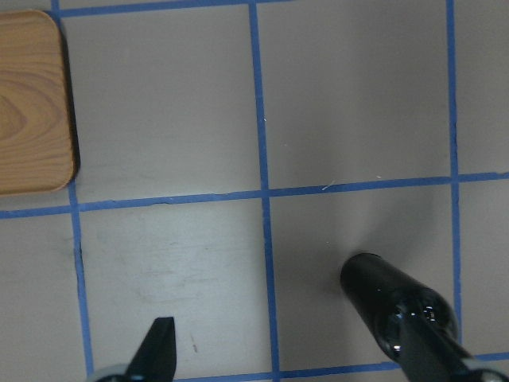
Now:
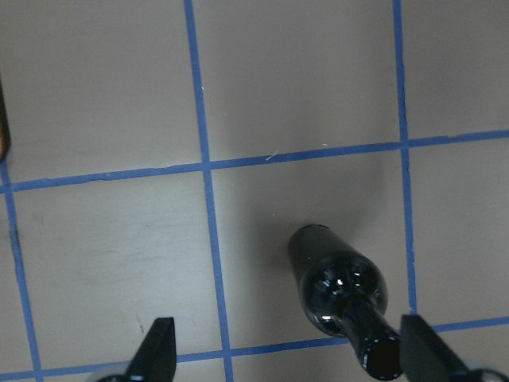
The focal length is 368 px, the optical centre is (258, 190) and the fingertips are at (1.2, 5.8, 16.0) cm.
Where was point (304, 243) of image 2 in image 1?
[360, 271]
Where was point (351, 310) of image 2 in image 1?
[429, 342]
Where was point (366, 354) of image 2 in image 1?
out of view
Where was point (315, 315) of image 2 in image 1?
[388, 344]
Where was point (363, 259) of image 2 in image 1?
[432, 292]
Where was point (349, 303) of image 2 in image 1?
[426, 335]
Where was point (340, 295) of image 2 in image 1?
[415, 327]
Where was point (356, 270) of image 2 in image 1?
[428, 303]
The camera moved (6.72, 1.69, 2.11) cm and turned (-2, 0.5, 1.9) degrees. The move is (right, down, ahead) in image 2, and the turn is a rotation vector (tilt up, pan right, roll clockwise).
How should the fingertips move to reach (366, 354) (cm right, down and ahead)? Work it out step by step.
Match in image 1: out of view, so can't triangulate
Depth ≈ 21.6 cm
Right of the camera = (x - centre x) · depth / focal length = (366 - 258) · 21.6 / 368 = 6.3 cm
Down from the camera = (y - centre y) · depth / focal length = (354 - 190) · 21.6 / 368 = 9.6 cm
From the fingertips = (right, down, depth) - fingertips = (6.3, 9.6, 21.6) - (1.2, 5.8, 16.0) = (5.1, 3.8, 5.6) cm
Is that point where the fingertips would close? no
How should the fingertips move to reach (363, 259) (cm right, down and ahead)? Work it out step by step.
Match in image 1: (432, 292)
Lens distortion: small
With the camera's turn undone = (432, 292) rotated by (2, -0.5, -1.9) degrees = (430, 272)
Parallax in x = 430 - 363 = 67 px
Pixels from centre = 430 - 258 = 172 px
Depth = (focal length · move right - pixels from centre · move ahead) / parallax = (368 · 6.72 - 172 · 2.11) / 67 = (2472.96 - 362.92) / 67 = 2110.04 / 67 = 31.5 cm
Right of the camera = (x - centre x) · depth / focal length = (363 - 258) · 31.5 / 368 = 9.0 cm
Down from the camera = (y - centre y) · depth / focal length = (259 - 190) · 31.5 / 368 = 5.9 cm
From the fingertips = (right, down, depth) - fingertips = (9.0, 5.9, 31.5) - (1.2, 5.8, 16.0) = (7.8, 0.1, 15.5) cm
Is that point where the fingertips would close? no
